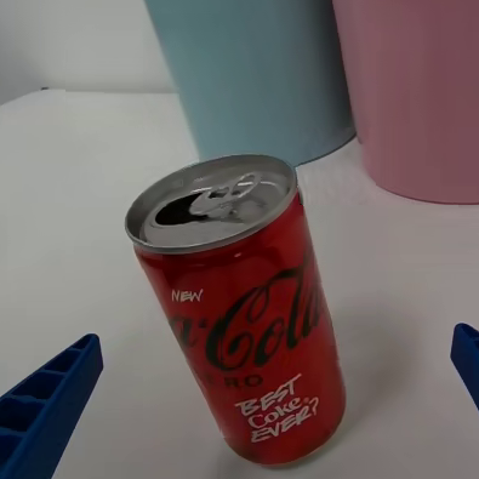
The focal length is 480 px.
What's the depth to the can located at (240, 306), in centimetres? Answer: 13.0 cm
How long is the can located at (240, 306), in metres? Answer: 0.110 m
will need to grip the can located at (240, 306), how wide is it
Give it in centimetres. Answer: 4.8 cm
